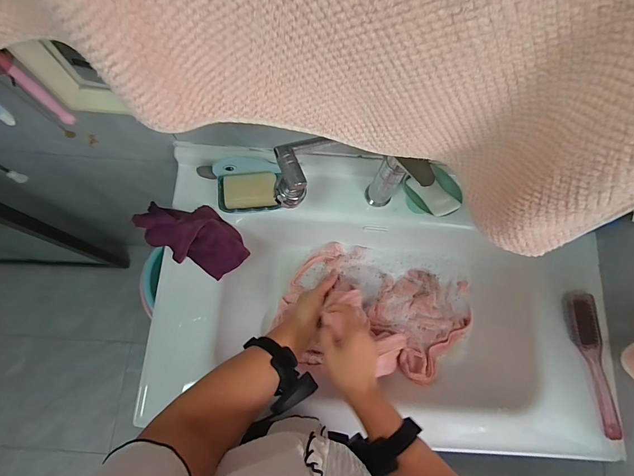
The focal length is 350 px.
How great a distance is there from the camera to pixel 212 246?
23.99 inches

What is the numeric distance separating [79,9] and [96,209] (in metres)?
1.145

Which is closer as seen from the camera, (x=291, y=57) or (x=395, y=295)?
(x=291, y=57)

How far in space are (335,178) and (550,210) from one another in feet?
1.439

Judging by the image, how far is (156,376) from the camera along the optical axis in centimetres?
57.4

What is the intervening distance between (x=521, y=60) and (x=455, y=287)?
0.598 meters

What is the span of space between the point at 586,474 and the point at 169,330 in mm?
804

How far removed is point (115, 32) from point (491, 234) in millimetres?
361

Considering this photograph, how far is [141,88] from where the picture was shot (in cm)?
24.1

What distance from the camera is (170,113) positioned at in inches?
10.48

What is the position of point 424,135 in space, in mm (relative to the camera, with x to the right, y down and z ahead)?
(96, -91, 316)

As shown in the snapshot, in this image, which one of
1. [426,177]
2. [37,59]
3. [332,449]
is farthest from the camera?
[426,177]

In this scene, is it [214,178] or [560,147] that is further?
[214,178]

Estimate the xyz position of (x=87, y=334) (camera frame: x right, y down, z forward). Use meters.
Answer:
(-0.830, 0.351, 1.232)

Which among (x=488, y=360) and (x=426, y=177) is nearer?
(x=426, y=177)

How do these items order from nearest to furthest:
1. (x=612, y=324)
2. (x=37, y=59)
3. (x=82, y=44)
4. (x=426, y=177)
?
(x=82, y=44)
(x=37, y=59)
(x=426, y=177)
(x=612, y=324)

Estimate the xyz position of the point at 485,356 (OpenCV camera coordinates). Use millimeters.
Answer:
(330, 235, 686)

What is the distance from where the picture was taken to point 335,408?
57.1 centimetres

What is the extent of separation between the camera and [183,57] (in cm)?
24.7

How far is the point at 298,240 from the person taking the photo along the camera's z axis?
0.752m

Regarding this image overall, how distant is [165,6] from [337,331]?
403 millimetres

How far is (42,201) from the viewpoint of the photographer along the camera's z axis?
3.331 feet

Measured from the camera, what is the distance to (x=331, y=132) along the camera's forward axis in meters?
0.332
